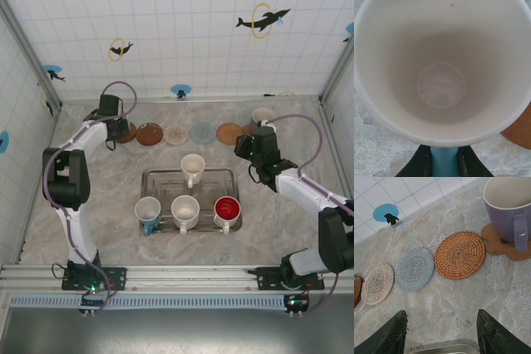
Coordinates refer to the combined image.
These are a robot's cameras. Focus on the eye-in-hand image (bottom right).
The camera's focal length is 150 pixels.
**Estimate the left/right move needed to align the gripper with the cork coaster at (x=497, y=245).
Options: 100 millimeters right | 100 millimeters left**
100 millimeters right

**how much further forward from the jaw tips to the cork coaster at (x=497, y=245)
Options: 179 millimeters | 273 millimeters | 417 millimeters | 117 millimeters**
179 millimeters

**Looking down the gripper's axis, how far ahead of the tips is the woven orange coaster at (x=459, y=254)?
Options: 199 millimeters | 132 millimeters**
199 millimeters

**Please report the left/right offset of the woven orange coaster at (x=459, y=254) from the gripper.
Options: 37 millimeters right | 37 millimeters left**
37 millimeters right

